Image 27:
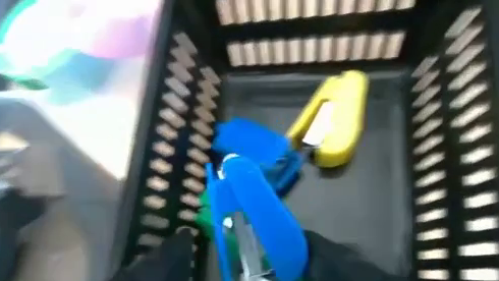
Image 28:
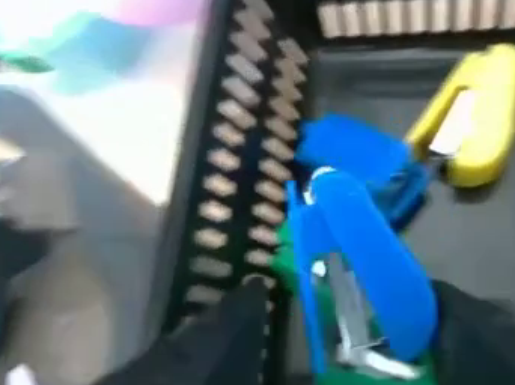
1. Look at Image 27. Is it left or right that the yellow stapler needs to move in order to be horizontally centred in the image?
Left.
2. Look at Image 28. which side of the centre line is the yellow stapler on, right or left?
Right.
